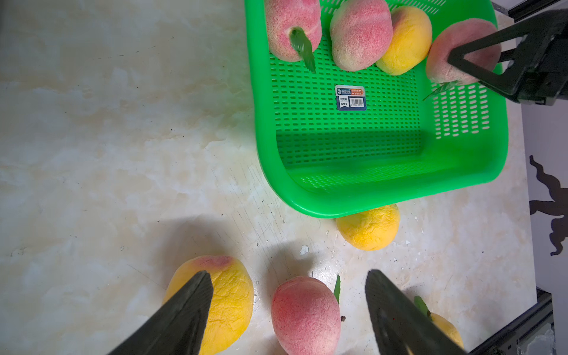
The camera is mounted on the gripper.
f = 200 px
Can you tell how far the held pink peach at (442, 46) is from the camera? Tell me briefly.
Around 25.8 centimetres.

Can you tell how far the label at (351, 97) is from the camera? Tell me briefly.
Around 29.0 centimetres.

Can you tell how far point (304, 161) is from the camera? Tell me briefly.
Around 25.8 centimetres.

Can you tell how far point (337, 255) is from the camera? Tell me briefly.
Around 28.2 centimetres.

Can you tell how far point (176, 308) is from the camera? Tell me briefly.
Around 7.6 centimetres.

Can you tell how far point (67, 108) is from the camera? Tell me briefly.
Around 17.6 centimetres.

